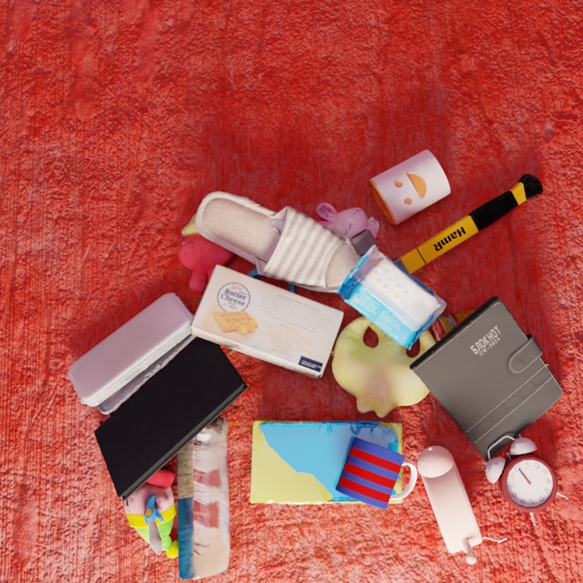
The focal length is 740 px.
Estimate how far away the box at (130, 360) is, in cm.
115.0
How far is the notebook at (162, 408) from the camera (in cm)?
110.5
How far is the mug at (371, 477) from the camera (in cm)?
102.5
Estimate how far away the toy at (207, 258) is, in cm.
118.5
